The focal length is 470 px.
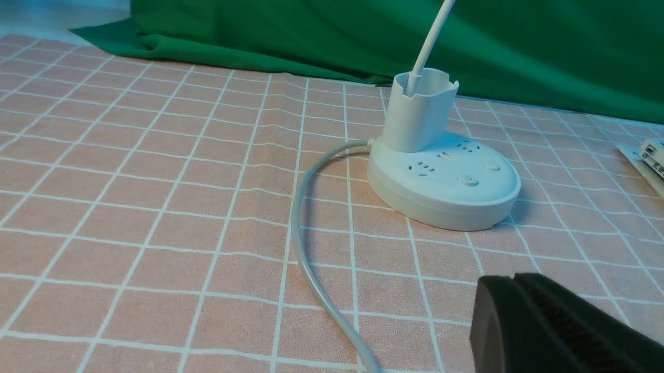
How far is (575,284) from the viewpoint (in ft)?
1.14

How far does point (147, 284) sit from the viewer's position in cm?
28.8

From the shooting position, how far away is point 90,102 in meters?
0.46

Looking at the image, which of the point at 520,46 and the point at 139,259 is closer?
the point at 139,259

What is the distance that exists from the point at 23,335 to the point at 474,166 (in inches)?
13.43

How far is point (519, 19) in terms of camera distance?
57.0 cm

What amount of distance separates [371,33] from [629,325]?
42.2 cm

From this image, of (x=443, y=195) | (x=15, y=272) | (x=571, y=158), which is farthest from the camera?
(x=571, y=158)

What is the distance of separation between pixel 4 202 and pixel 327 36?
1.316ft

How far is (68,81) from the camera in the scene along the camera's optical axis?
483 mm

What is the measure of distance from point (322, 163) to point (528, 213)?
18.8cm

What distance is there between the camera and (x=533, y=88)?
607 mm

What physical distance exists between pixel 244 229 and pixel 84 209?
0.369 ft

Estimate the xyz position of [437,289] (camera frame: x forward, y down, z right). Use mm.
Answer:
(324, 67, 72)

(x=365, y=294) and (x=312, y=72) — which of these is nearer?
(x=365, y=294)

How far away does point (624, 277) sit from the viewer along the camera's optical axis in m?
0.36

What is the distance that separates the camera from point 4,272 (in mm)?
278

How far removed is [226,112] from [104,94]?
12.2 centimetres

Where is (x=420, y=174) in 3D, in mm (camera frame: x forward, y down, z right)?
(384, -14, 71)

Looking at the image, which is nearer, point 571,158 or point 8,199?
point 8,199

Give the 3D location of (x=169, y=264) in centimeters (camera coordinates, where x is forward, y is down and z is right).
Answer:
(30.3, 4.7, -10.6)

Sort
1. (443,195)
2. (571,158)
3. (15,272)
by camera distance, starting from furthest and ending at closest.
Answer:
(571,158) → (443,195) → (15,272)

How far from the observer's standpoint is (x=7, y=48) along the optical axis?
0.53 meters
